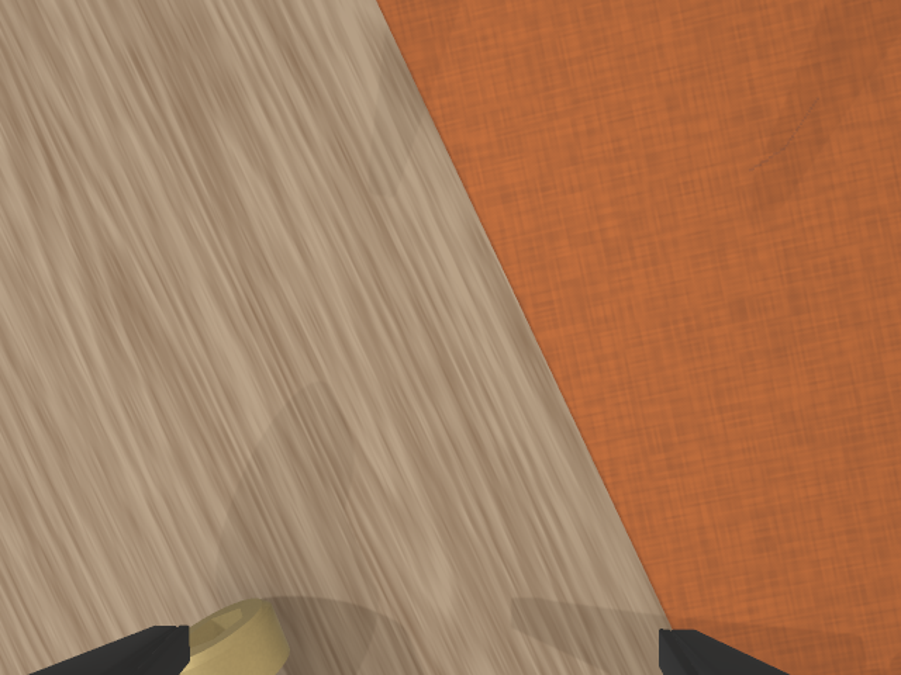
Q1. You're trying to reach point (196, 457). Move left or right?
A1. left

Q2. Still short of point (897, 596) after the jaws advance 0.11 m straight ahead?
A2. no

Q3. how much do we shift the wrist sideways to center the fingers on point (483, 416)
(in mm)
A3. right: 14 mm

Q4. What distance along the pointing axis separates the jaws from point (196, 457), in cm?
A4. 4.9 cm

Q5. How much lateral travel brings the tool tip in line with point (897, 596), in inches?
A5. right: 5.0 in

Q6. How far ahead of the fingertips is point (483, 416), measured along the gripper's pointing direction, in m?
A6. 0.046 m

